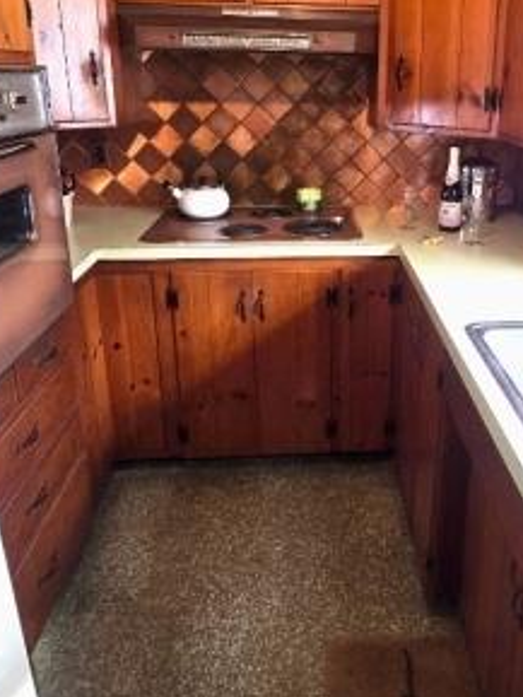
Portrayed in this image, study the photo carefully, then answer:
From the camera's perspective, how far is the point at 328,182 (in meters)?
2.46

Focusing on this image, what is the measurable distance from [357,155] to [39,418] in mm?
1556

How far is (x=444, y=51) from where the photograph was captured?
181cm

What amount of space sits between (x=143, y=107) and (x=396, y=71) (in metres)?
1.03

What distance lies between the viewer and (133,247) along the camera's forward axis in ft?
6.83

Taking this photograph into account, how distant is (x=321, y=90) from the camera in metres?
2.30

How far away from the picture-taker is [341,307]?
211 centimetres

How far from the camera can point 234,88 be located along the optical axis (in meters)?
2.33

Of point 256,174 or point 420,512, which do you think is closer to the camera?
point 420,512

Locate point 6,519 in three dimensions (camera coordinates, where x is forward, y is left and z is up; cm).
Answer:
(152, 55, -36)

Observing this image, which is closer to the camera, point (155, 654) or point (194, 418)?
point (155, 654)

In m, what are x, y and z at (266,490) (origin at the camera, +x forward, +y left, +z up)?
(2.30, -0.04, -0.50)

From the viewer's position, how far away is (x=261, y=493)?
7.52ft

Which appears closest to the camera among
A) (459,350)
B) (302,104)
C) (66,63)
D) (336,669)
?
(459,350)

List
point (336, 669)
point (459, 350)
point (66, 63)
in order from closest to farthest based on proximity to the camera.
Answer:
point (459, 350) → point (336, 669) → point (66, 63)

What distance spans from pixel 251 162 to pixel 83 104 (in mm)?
700

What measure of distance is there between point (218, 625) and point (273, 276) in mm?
1050

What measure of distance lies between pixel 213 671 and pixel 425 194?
1820mm

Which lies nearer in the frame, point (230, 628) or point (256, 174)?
point (230, 628)

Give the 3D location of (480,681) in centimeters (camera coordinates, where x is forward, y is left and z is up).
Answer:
(151, -54, -78)

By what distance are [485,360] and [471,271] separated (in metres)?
0.60

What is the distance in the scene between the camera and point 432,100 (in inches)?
75.0

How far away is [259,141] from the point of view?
2421 millimetres
